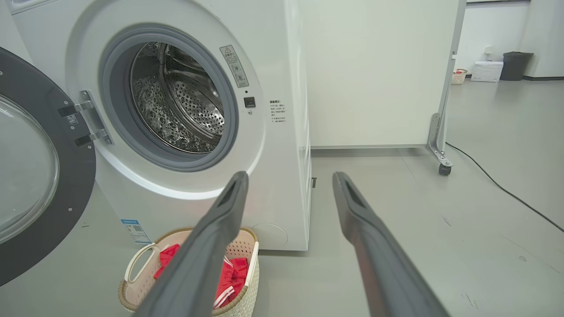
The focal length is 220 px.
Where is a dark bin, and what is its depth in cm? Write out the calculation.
Location: (513, 66)
Edge pixels: (515, 80), (518, 51)
Size in pixels = √((518 − 515)² + (80 − 51)²) = 29 px
True size ≈ 28.2 cm
Depth = focal length × true size ÷ size in pixels = 220 × 28.2 ÷ 29 = 213.9 cm
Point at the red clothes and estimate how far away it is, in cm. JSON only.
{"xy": [228, 275], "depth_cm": 51.0}
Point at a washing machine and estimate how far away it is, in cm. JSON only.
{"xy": [282, 66], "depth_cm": 37.9}
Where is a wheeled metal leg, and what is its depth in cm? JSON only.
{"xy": [440, 149], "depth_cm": 102.7}
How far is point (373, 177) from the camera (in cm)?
96.1
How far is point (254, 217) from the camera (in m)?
0.573
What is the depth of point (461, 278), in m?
0.529
